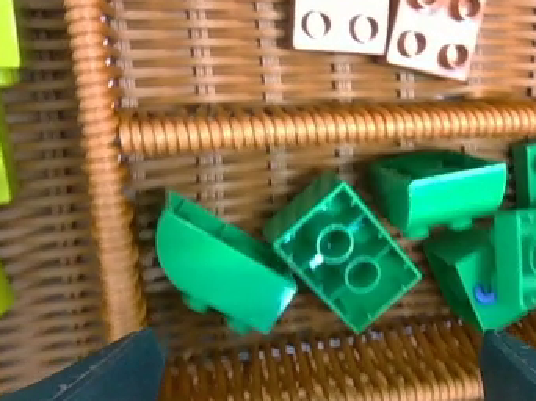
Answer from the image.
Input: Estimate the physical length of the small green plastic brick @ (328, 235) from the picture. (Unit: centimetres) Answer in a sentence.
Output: My estimate is 5.0 centimeters.
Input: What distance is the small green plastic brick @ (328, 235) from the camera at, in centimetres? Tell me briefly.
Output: Maybe 21.0 centimeters.
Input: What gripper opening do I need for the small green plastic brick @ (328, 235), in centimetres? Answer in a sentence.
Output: That'd be about 3.2 centimeters.
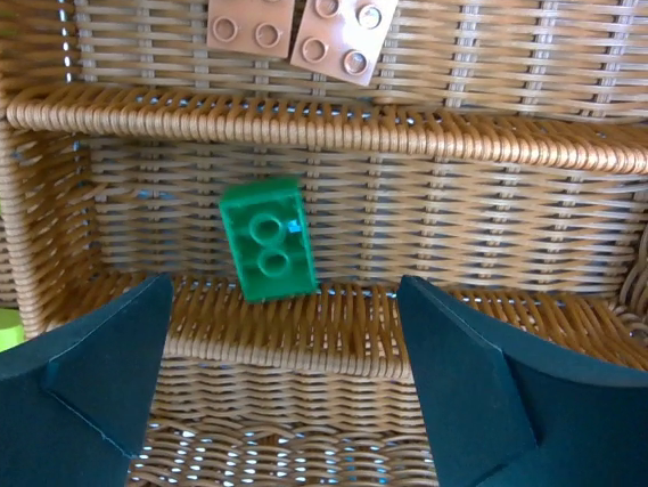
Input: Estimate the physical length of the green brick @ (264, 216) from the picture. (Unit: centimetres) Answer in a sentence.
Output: My estimate is 4.8 centimeters.
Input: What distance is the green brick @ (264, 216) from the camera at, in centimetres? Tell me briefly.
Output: Maybe 17.0 centimeters.
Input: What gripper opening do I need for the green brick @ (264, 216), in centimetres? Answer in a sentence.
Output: That'd be about 3.0 centimeters.
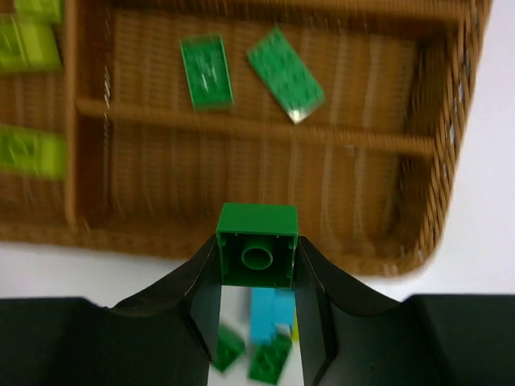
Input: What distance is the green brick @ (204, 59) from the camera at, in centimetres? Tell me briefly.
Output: Maybe 24.0 centimeters.
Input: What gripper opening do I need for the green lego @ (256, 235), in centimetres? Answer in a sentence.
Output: That'd be about 3.2 centimeters.
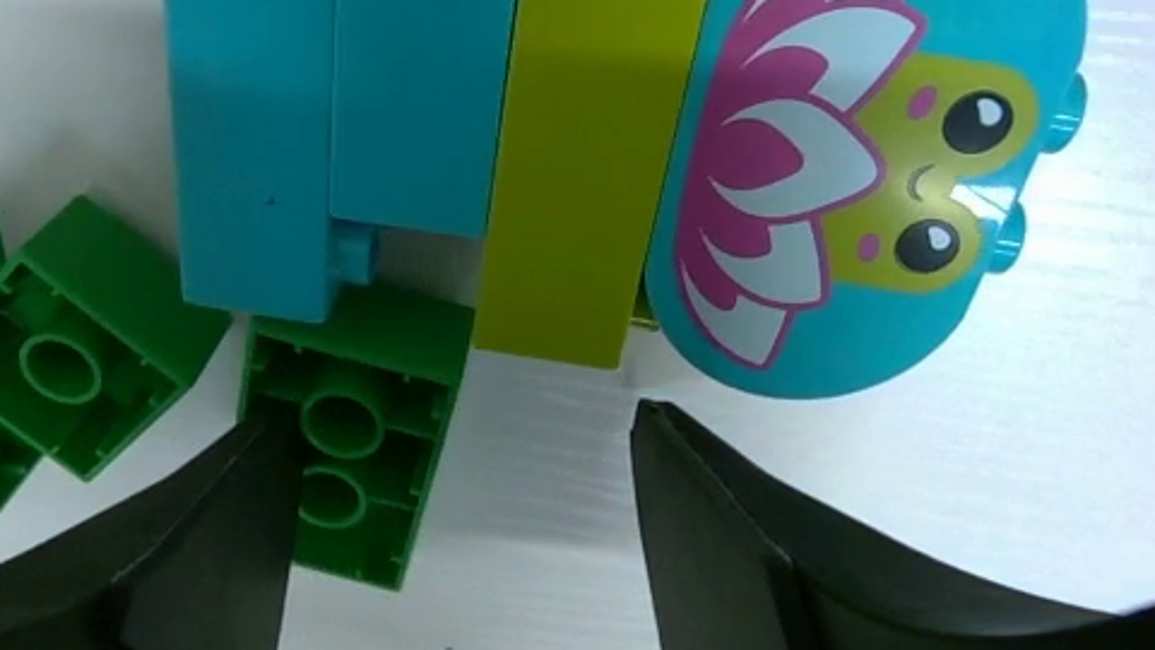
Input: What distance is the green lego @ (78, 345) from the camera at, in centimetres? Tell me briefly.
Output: Maybe 14.0 centimeters.
